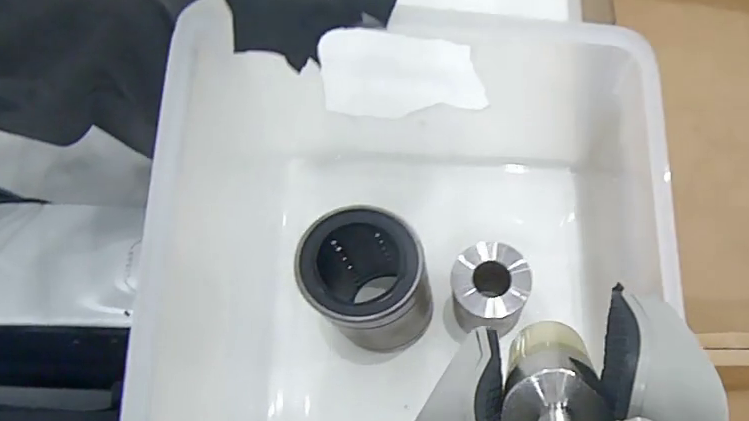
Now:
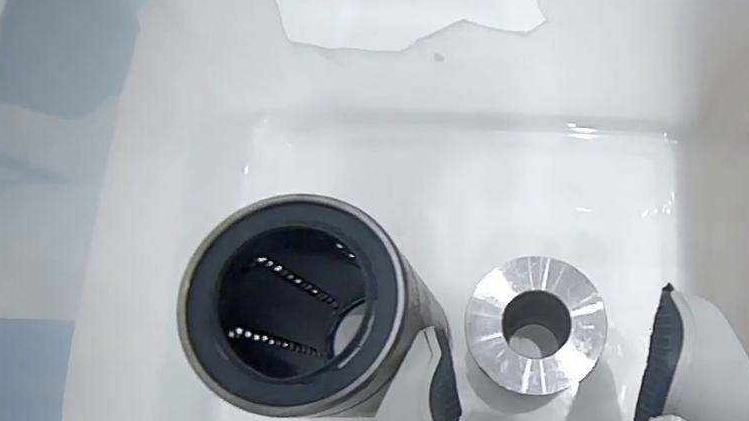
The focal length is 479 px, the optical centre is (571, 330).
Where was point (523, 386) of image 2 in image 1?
[486, 313]
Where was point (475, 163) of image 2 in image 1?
[443, 187]
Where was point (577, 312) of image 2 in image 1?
[514, 272]
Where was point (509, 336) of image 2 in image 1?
[476, 286]
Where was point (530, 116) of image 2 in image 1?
[479, 157]
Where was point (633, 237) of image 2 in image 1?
[549, 235]
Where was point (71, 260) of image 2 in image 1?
[176, 248]
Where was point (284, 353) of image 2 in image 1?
[339, 300]
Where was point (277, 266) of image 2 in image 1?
[339, 247]
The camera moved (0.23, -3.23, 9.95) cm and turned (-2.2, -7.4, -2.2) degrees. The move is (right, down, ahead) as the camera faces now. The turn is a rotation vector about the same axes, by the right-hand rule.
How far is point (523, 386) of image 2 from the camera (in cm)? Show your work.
Same point in image 1: (486, 313)
Lens distortion: small
Corrected for the turn = (486, 313) rotated by (2.2, 7.4, 2.2) degrees = (550, 293)
Disparity in y = 293 − 386 = -93 px
Pixels from centre = 293 − 330 = -37 px
Depth = (focal length × move down − pixels from centre × move ahead) / disparity = (479 × (-3.23) − (-37) × 9.95) / (-93) = (-1547.17 − (-368.15)) / (-93) = -1179.02 / (-93) = 12.7 cm
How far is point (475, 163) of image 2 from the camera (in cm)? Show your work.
Same point in image 1: (443, 187)
Lens distortion: small
Corrected for the turn = (443, 187) rotated by (2.2, 7.4, 2.2) degrees = (512, 167)
Disparity in x = 512 − 475 = 37 px
Pixels from centre = 512 − 571 = -59 px
Depth = (focal length × move right − pixels from centre × move ahead) / disparity = (479 × 0.23 − (-59) × 9.95) / 37 = (110.17 − (-587.05)) / 37 = 697.22 / 37 = 18.8 cm
